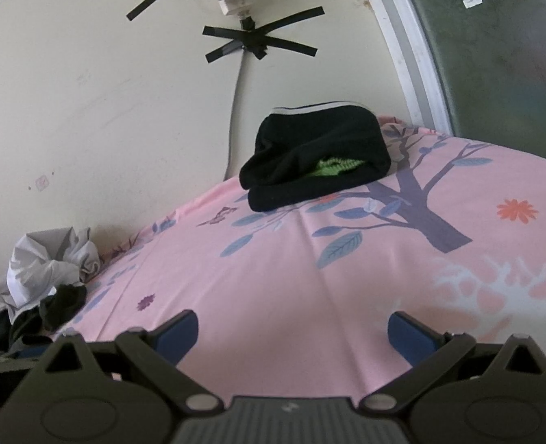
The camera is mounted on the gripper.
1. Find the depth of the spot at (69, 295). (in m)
Maybe 0.378 meters.
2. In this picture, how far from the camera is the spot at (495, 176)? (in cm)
21.9 centimeters or so.
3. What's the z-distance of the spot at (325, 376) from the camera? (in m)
Close to 0.137 meters.
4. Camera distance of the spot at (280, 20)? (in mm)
471 millimeters from the camera.
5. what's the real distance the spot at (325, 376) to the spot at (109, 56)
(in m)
Close to 0.604 meters.
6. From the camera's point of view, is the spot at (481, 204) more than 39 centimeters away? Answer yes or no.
No.
